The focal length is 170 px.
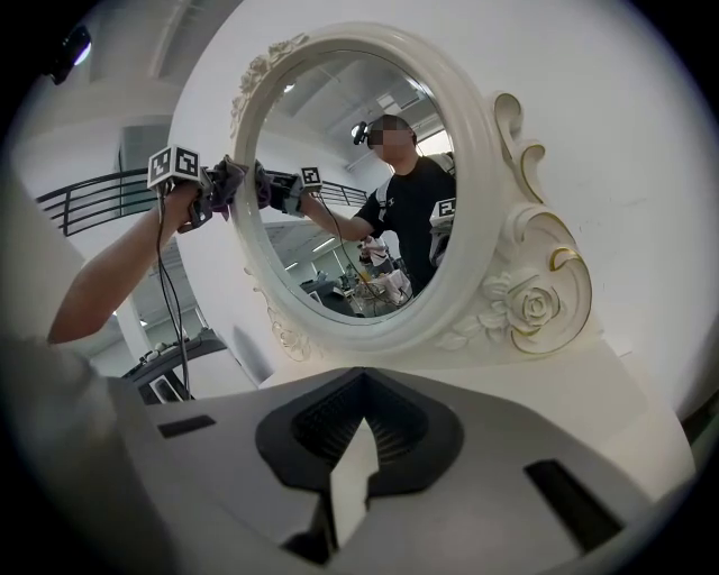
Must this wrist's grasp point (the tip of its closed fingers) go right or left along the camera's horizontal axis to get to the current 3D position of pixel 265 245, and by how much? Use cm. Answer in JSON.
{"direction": "left", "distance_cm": 25.0}

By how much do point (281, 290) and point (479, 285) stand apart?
38.9cm

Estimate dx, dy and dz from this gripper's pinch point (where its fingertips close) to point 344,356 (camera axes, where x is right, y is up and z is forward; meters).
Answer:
(-0.033, -0.093, 0.230)

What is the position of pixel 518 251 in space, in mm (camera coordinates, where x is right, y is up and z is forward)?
(164, 37, 141)

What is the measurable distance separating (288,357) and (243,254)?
32.8 cm

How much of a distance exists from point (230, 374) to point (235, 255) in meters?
0.54

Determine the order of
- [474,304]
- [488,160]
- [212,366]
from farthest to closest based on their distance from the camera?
[212,366], [474,304], [488,160]

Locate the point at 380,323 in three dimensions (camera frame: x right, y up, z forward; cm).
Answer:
(2.8, -6.4, 28.4)

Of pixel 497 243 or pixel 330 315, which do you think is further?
pixel 330 315

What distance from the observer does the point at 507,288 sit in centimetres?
15.8

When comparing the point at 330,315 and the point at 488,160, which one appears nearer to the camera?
the point at 488,160

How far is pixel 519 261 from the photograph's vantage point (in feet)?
0.47

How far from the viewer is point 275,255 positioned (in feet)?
1.36

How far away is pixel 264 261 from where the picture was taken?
39.0cm

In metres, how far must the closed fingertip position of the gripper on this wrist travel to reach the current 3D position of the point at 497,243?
0.18

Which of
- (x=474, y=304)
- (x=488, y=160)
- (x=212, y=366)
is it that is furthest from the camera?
(x=212, y=366)

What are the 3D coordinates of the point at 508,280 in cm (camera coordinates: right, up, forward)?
(16.1, 0.7, 15.6)

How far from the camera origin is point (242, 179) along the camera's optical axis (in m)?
0.31

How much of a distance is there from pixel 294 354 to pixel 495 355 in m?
0.46

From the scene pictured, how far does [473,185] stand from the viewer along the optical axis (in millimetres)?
136

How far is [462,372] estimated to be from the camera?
0.22 meters

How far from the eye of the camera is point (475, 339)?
19.8 cm

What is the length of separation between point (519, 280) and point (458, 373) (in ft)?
0.52

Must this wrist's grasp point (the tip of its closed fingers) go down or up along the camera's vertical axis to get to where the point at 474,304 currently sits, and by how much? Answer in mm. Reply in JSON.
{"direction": "up", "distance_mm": 30}

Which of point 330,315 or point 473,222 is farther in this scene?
point 330,315

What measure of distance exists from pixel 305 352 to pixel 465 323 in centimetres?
37.4

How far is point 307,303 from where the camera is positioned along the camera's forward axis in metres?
0.38
